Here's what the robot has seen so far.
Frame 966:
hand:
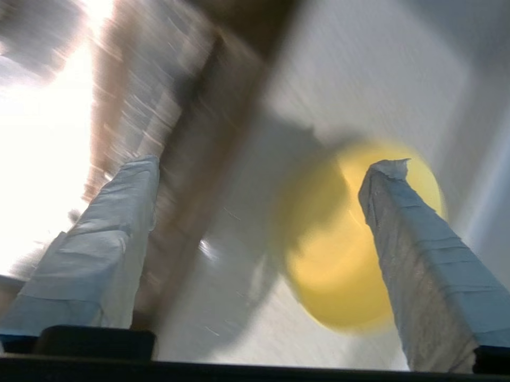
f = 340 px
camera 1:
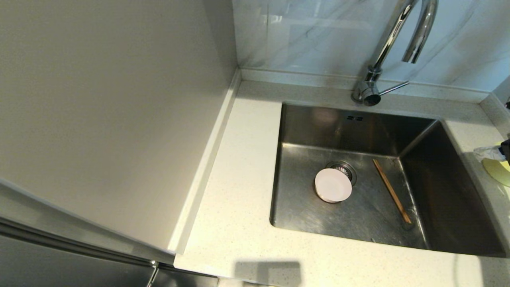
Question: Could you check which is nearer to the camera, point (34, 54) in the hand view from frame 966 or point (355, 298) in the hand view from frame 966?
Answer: Point (355, 298) in the hand view from frame 966.

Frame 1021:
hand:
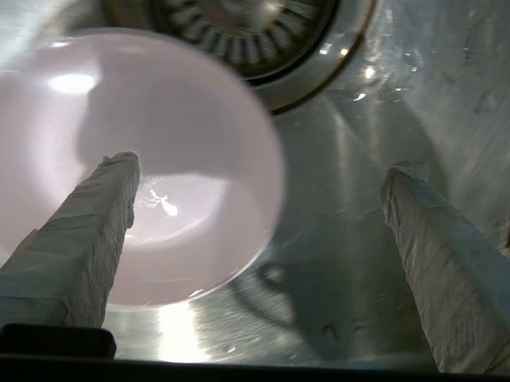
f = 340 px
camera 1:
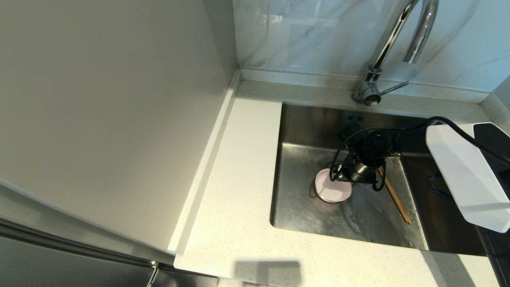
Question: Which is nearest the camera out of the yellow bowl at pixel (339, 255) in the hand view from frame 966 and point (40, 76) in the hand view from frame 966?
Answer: The yellow bowl at pixel (339, 255) in the hand view from frame 966.

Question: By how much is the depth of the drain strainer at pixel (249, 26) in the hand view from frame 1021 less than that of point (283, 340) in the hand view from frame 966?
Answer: 105 millimetres.

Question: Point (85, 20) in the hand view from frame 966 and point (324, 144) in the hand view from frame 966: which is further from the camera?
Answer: Point (85, 20) in the hand view from frame 966.

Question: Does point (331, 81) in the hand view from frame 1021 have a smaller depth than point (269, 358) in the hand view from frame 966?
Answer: Yes.

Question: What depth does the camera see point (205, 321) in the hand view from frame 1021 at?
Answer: Around 234 millimetres.

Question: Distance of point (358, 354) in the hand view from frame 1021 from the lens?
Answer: Around 271 millimetres.

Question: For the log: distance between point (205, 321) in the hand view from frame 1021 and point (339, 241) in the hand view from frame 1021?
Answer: Around 106 millimetres.

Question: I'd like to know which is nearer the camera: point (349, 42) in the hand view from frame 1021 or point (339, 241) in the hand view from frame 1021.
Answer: Point (349, 42) in the hand view from frame 1021.

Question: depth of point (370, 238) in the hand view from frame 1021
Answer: Around 227 millimetres.

